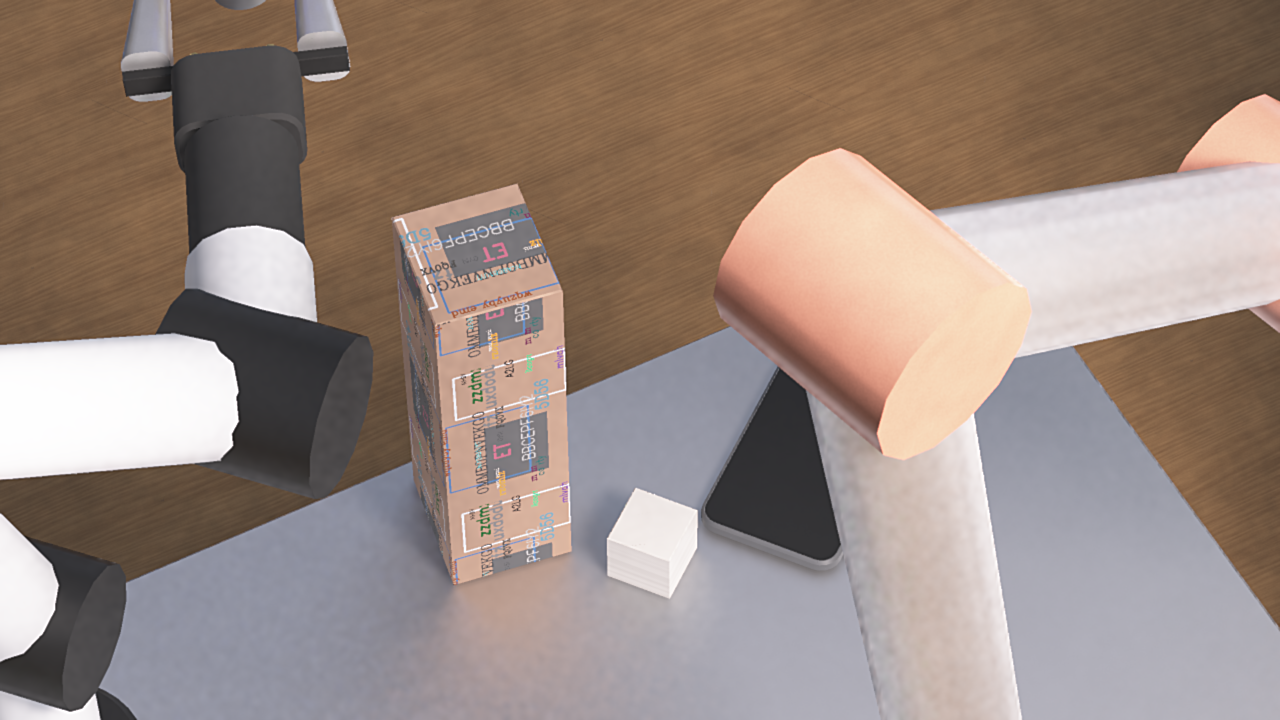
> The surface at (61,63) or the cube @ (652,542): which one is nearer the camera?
the cube @ (652,542)
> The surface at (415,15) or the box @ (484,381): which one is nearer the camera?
the box @ (484,381)
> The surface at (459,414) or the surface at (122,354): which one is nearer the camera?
the surface at (122,354)
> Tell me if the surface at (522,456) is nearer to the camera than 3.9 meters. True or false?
true
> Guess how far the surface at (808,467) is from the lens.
2.23 meters
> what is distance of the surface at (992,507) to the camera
2.22 meters
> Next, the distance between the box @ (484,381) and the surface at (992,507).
0.31 meters
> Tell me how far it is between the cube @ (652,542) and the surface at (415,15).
1.22 meters
